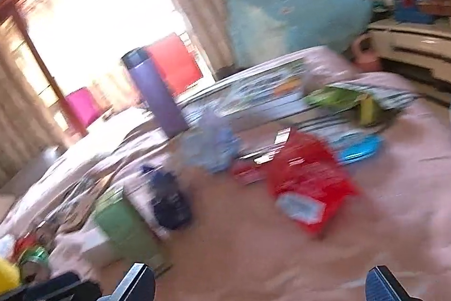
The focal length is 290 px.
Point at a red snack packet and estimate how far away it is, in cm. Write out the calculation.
Position in the image: (308, 183)
Edge pixels: (277, 153), (337, 209)
Apparent size = √((337 - 277)² + (209 - 153)²) = 82 px
Real size ≈ 6.3 cm
Depth = focal length × real size / apparent size = 290 × 6.3 / 82 = 22.3 cm
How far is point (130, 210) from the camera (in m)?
0.246
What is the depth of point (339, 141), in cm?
28.6
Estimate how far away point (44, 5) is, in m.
2.270
